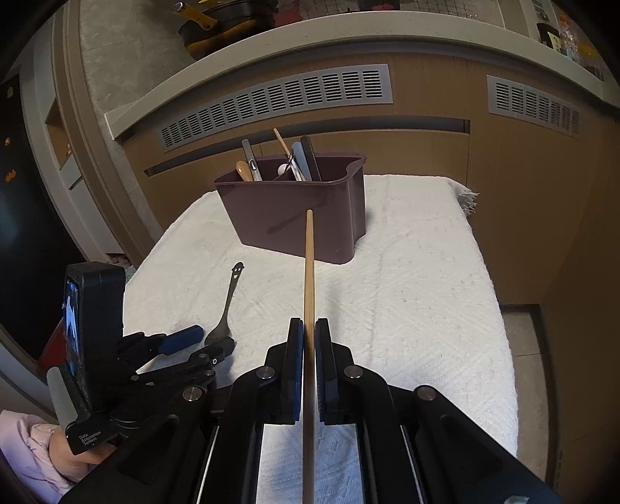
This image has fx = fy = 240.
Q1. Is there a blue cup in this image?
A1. nope

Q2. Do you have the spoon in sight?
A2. yep

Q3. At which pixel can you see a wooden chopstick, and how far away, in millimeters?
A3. (309, 264), 151 millimeters

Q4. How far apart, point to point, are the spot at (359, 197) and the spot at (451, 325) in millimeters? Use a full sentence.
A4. The distance from the spot at (359, 197) to the spot at (451, 325) is 170 millimeters.

